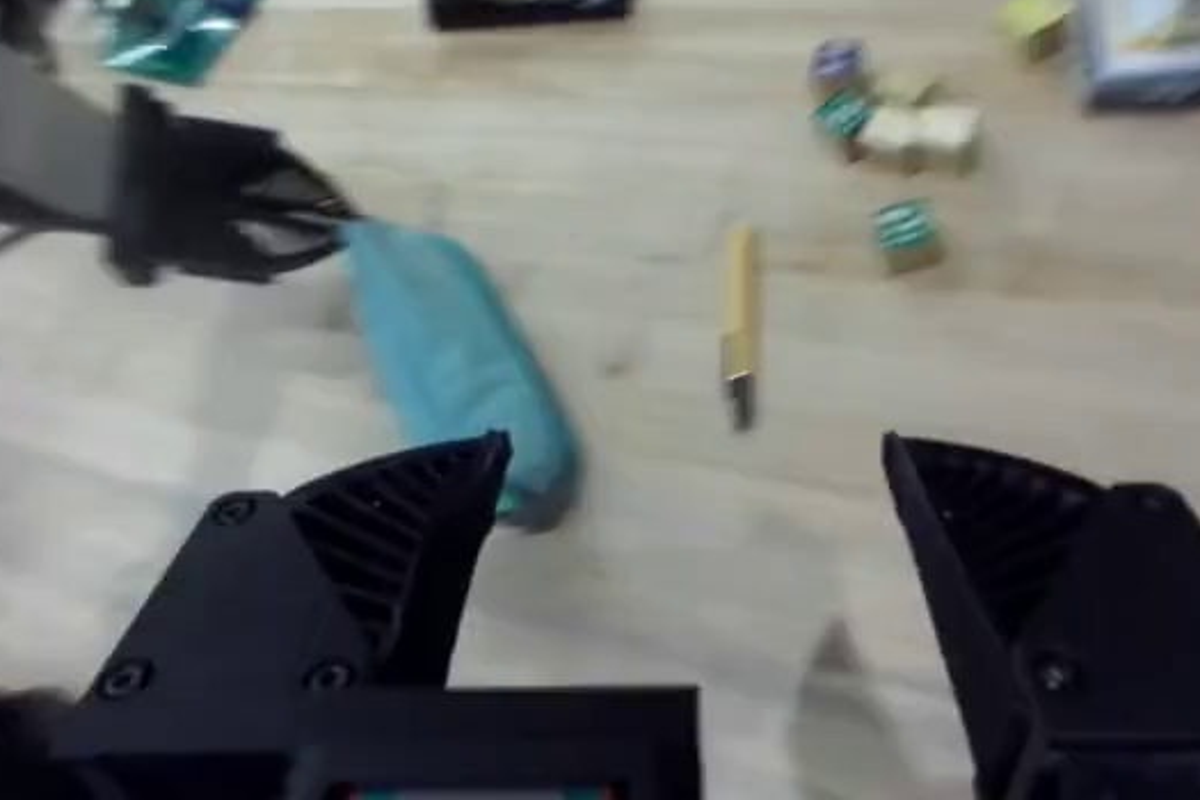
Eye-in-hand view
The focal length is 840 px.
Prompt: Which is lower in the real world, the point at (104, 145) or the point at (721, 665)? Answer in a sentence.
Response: It's the point at (721, 665).

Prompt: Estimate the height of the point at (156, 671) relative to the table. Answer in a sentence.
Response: Its height is 0.381 m.

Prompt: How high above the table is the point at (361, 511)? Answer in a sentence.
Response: It's 0.357 m up.

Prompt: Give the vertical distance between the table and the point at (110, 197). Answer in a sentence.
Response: Its height is 0.193 m.

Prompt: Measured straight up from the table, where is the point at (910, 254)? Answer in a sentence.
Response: It's 0.019 m up.

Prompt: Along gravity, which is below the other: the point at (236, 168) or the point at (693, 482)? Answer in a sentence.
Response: The point at (693, 482) is lower.

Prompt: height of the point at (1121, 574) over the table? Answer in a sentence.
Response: Its height is 0.345 m.

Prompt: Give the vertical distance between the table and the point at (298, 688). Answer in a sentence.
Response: It's 0.380 m up.

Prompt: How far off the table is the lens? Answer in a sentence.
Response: The camera is at 0.455 m.

